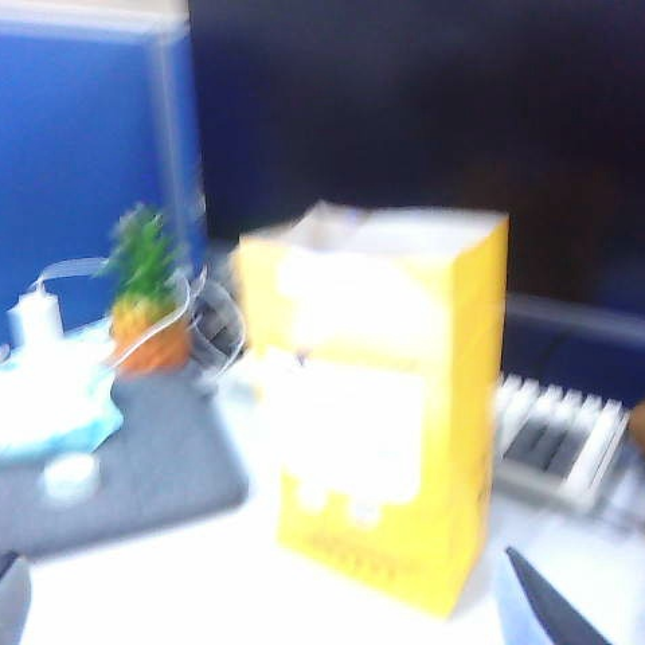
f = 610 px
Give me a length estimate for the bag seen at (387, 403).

I'd say 27.9 cm.

